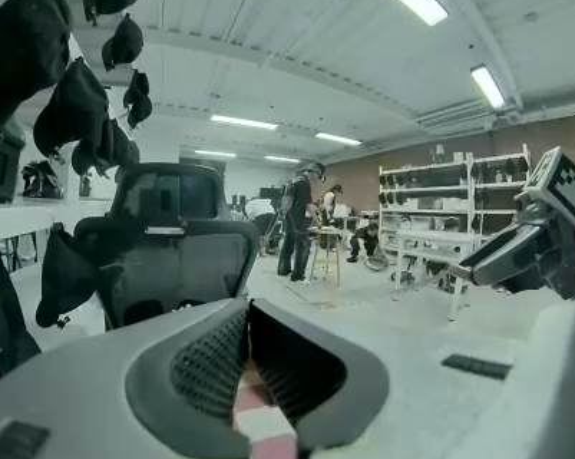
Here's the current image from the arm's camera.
Question: Is it the case that the spot at pixel [340, 287] is closer to the camera than the spot at pixel [426, 142]?
Answer: Yes

Question: Need depth of the spot at pixel [228, 175] from the camera. Measure in meters. Answer in a sentence.
Answer: It's roughly 4.30 m from the lens.

Question: depth of the spot at pixel [410, 273]
Measure in meters. Tell me briefly.
Answer: Estimated at 3.10 m.

Question: depth of the spot at pixel [390, 35]
Measure in meters. Tell me briefly.
Answer: Around 1.70 m.

